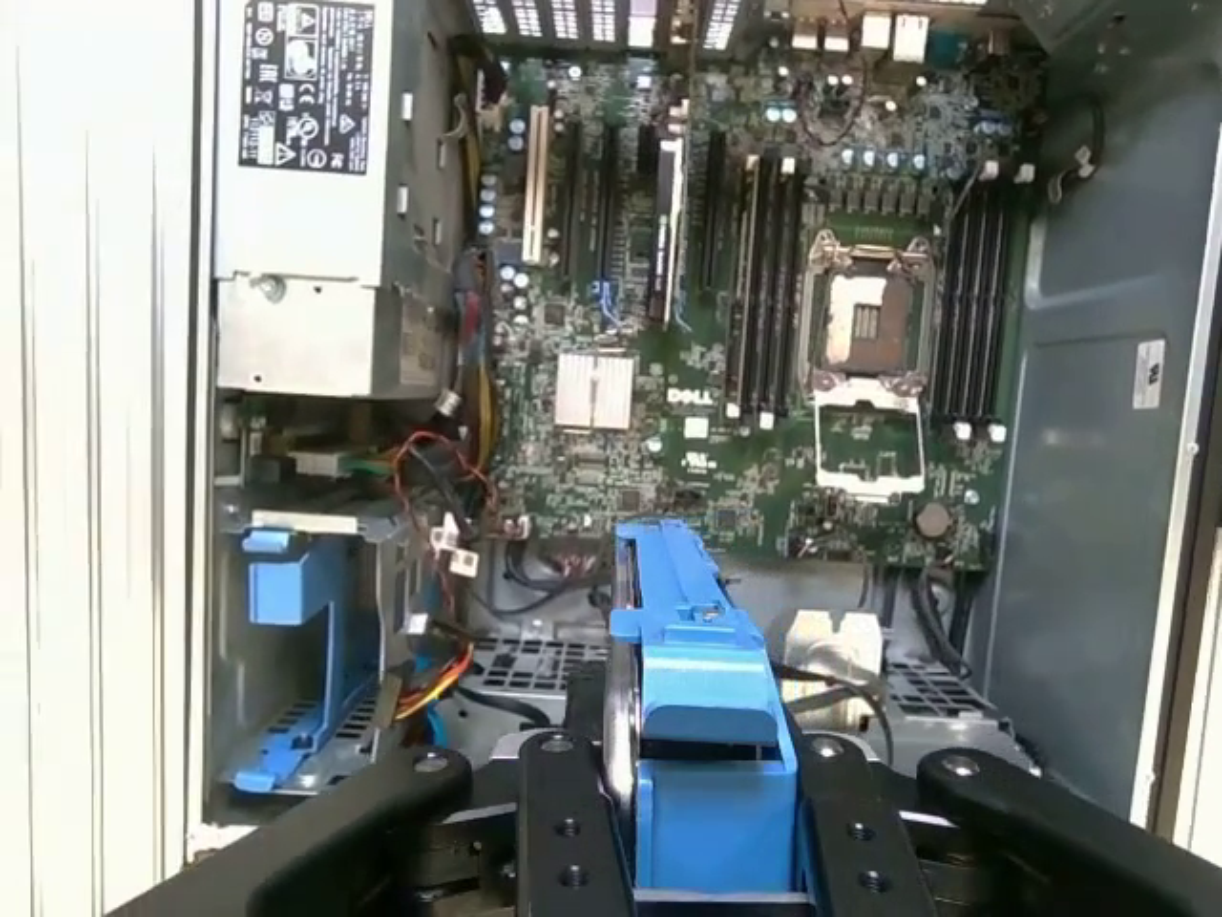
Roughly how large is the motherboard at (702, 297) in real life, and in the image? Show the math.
True size ≈ 30.6 cm
Edges: (496, 290), (1015, 308)
Size in pixels = √((1015 - 496)² + (308 - 290)²) = 519 px
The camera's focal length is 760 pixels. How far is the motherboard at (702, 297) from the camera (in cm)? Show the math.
Depth = focal length · true size / size in pixels = 760 · 30.6 / 519 = 44.8 cm
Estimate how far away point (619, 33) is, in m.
0.411
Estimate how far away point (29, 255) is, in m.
0.293
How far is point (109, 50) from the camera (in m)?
0.286
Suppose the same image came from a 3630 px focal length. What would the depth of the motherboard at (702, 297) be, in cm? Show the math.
Depth = focal length · true size / size in pixels = 3630 · 30.6 / 519 = 214.0 cm
